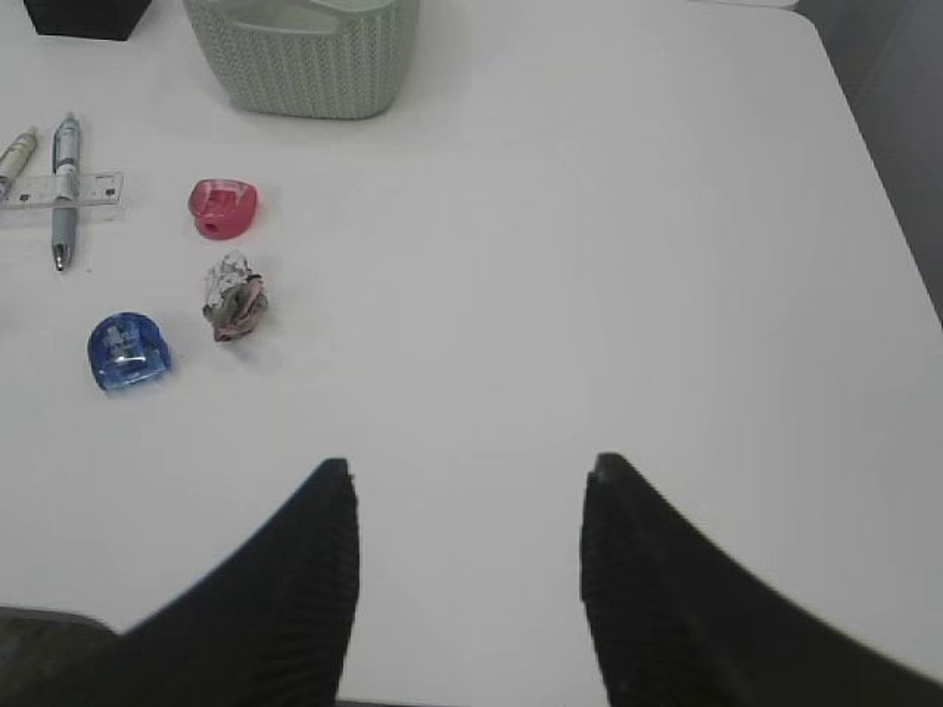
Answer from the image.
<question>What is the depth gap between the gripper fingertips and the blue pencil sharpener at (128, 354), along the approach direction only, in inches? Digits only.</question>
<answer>9.5</answer>
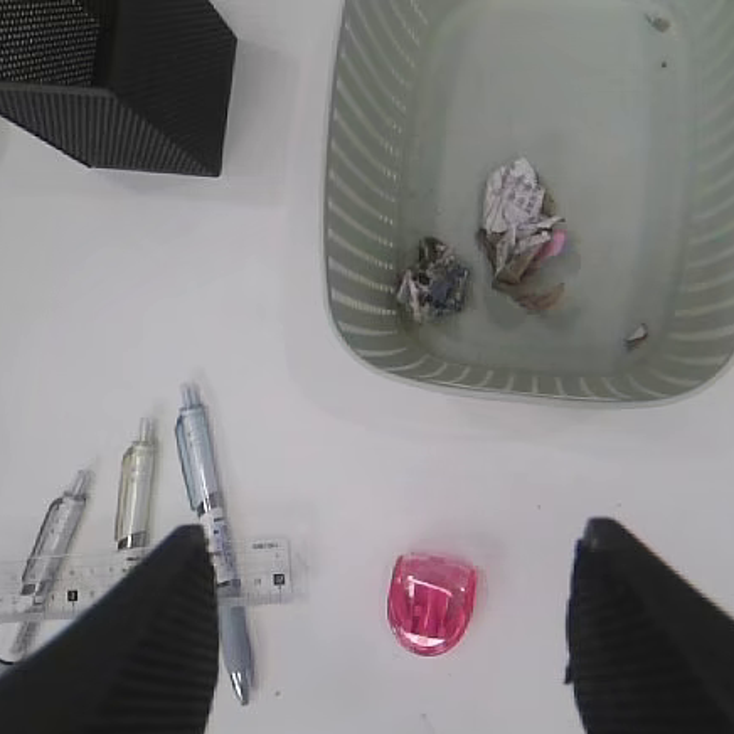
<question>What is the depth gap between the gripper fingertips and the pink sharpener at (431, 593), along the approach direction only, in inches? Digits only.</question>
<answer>7.3</answer>
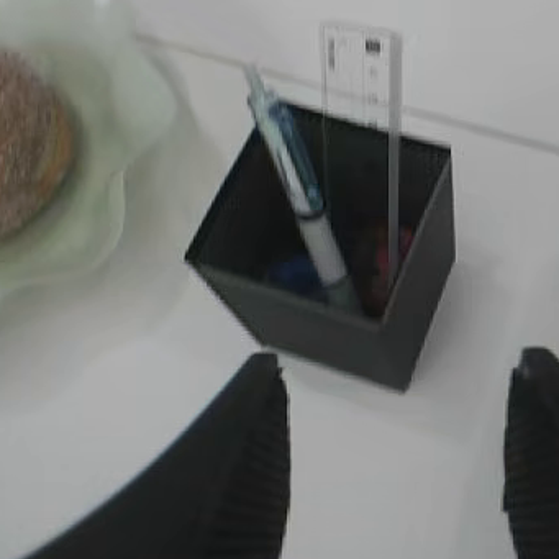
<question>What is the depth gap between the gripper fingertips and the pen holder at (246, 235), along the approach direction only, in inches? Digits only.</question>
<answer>7.0</answer>
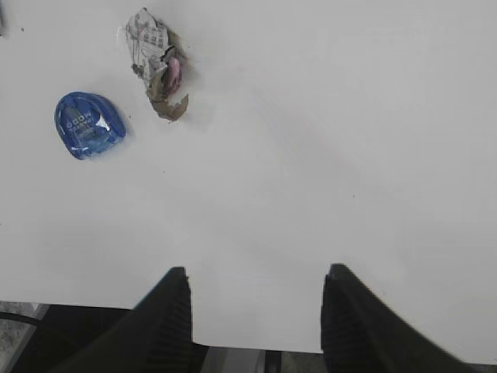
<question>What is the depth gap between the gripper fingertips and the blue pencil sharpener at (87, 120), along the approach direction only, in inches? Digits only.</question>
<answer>6.4</answer>
